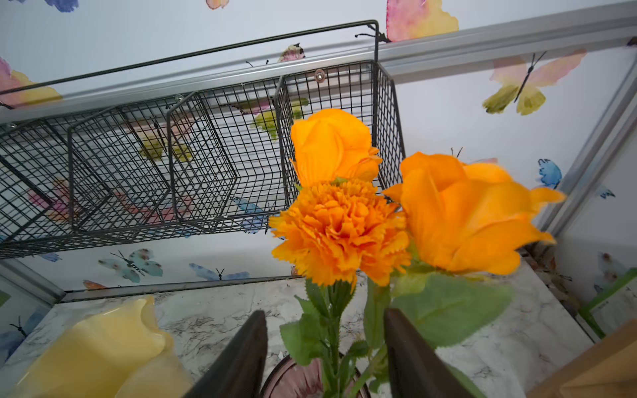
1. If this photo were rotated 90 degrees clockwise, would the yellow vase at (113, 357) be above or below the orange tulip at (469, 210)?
Above
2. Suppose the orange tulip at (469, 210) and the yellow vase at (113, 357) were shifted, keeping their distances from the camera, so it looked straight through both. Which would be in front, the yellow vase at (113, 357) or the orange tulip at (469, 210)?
The orange tulip
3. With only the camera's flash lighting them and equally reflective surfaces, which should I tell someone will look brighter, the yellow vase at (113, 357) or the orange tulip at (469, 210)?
The orange tulip
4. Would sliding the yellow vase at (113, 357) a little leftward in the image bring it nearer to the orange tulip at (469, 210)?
No
